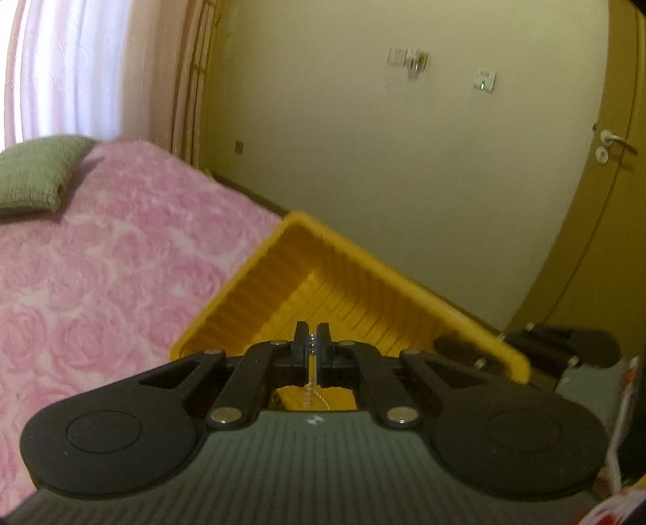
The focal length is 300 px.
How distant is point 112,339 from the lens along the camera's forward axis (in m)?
0.306

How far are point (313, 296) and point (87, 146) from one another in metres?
0.887

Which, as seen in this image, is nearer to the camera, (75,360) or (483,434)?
(483,434)

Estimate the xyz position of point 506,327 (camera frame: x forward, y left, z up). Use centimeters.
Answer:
(116.7, -88.7, -33.9)

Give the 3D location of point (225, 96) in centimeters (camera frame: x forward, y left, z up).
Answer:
(183.9, 63.0, 110.3)

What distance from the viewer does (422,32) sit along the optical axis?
0.946 m

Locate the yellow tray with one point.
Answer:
[258,282]

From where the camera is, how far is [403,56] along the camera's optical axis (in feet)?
3.443

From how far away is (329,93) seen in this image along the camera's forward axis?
4.432 feet

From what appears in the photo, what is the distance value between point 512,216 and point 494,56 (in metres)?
0.646

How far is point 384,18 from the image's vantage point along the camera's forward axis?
3.323 feet

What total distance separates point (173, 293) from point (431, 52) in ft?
4.115

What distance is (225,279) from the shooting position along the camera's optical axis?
43.8cm

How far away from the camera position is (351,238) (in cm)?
158.2

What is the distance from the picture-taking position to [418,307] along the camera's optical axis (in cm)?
23.0

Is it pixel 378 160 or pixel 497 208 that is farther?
pixel 378 160

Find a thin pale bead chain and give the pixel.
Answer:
(310, 389)

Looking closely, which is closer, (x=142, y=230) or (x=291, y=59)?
(x=142, y=230)

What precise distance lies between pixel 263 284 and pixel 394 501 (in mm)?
287
